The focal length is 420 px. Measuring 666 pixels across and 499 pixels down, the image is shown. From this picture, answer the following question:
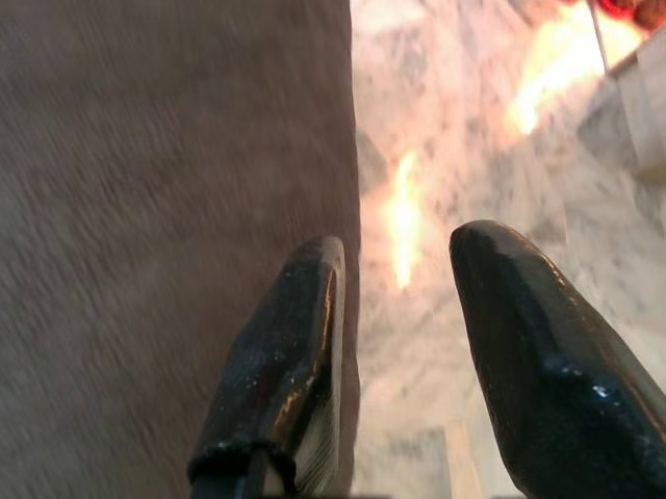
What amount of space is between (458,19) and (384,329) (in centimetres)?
80.8

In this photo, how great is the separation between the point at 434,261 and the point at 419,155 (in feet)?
0.764

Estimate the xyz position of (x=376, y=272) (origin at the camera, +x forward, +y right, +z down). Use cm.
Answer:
(81.9, 9.0, 5.6)

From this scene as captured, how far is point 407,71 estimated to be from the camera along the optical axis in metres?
0.959

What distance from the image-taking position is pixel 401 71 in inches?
37.50

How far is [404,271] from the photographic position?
2.748 ft

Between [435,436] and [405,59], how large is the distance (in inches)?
31.42

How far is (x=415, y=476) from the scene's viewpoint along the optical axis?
2.418 feet

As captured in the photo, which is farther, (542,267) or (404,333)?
(404,333)

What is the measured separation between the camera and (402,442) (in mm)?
747

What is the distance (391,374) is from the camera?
0.777 m

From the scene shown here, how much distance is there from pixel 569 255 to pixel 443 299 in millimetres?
362

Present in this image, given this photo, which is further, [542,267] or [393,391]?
[393,391]

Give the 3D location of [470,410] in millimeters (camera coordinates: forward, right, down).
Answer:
(807, 271, 319)

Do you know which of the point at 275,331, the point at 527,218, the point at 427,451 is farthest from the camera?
the point at 527,218

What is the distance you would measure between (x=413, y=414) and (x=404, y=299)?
209 mm

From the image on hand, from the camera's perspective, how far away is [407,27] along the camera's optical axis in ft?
3.256

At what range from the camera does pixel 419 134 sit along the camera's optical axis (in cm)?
92.5

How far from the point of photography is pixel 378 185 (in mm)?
863

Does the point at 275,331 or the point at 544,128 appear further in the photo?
the point at 544,128

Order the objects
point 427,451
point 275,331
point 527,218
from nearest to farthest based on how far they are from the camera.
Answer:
point 275,331 < point 427,451 < point 527,218

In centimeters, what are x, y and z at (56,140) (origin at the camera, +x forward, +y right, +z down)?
(13.2, -8.5, -3.2)

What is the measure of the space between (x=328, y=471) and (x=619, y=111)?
1.287 m
